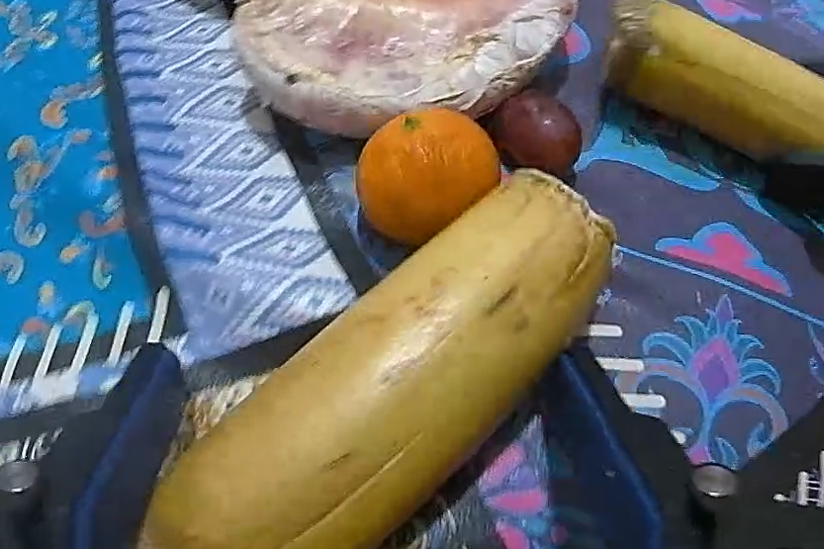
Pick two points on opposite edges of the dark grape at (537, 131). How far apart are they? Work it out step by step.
Actual span ≈ 2.5 cm
Edge pixels: (489, 120), (582, 142)
Span in the image = √((582 − 489)² + (142 − 120)²) = 96 px
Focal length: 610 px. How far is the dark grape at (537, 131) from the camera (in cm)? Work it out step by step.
Distance from the camera = focal length × actual span / span in the image = 610 × 2.5 / 96 = 15.9 cm
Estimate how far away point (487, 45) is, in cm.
15.4
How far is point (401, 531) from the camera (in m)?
0.109
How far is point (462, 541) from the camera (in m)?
0.108
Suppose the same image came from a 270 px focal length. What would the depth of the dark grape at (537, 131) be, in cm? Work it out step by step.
Distance from the camera = focal length × actual span / span in the image = 270 × 2.5 / 96 = 7.0 cm
